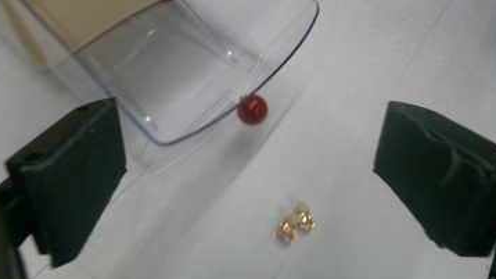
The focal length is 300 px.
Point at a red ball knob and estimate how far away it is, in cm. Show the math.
Location: (252, 110)
Opposite edges: (243, 121), (263, 100)
Span in pixels = sqrt((263 - 243)^2 + (121 - 100)^2) = 29 px
True span: about 1.6 cm
Distance = focal length * true span / span in pixels = 300 * 1.6 / 29 = 16.6 cm
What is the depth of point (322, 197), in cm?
18.4
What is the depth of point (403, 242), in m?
0.183
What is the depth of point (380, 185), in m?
0.196
